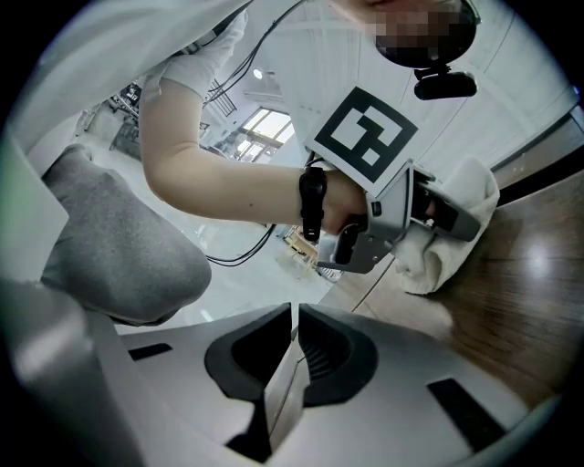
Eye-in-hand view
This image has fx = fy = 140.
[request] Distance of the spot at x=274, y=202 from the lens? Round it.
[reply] Looks like 6 inches.
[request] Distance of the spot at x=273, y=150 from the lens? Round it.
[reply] Looks like 231 inches.
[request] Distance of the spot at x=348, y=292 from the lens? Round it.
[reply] Looks like 19 inches.
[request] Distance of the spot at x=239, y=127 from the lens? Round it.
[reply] Looks like 248 inches.
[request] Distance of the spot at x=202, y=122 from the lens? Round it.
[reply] Looks like 237 inches.
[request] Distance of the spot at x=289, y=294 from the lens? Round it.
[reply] Looks like 54 inches.
